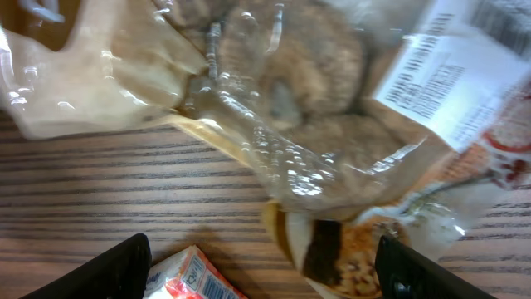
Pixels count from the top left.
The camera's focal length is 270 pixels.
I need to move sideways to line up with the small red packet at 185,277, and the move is 42 millimeters left.
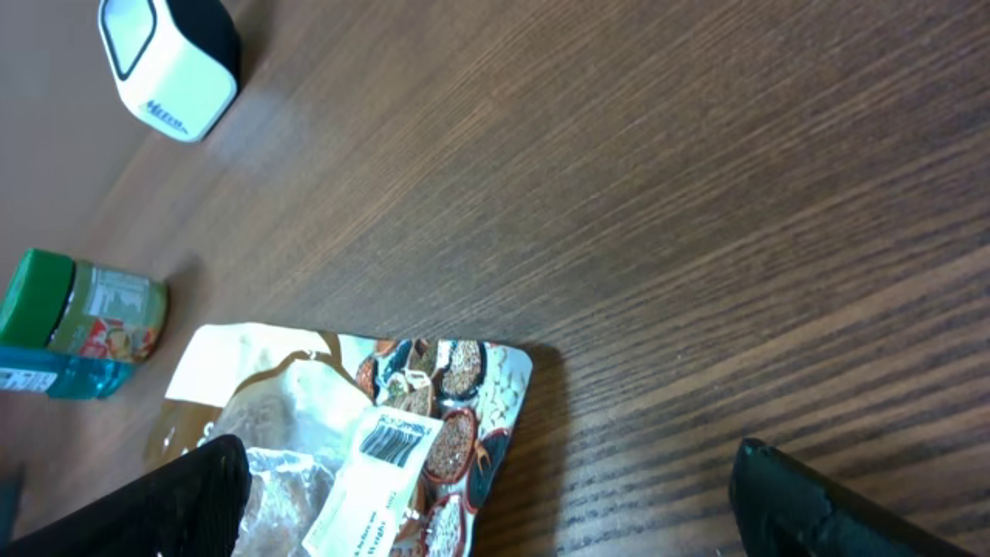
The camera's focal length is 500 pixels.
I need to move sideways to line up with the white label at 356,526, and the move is 39 millimeters left.
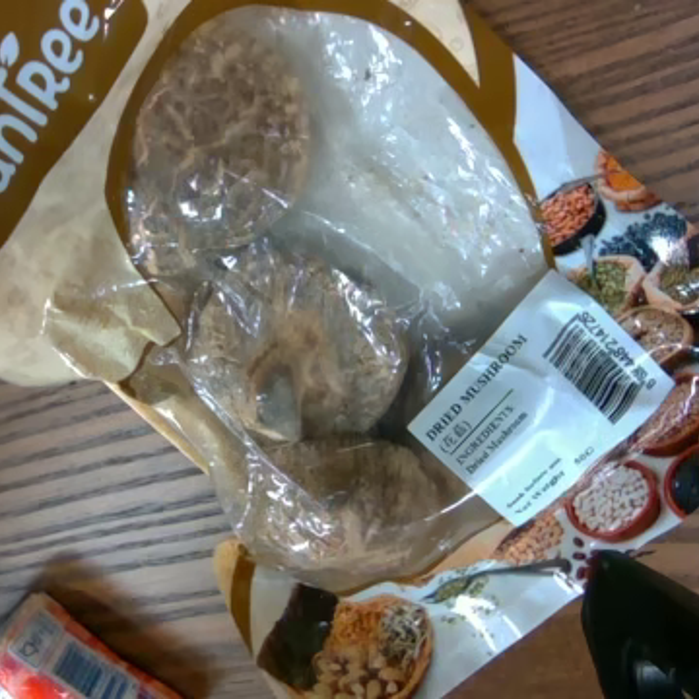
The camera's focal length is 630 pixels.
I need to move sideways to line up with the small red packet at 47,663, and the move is 74 millimeters left.
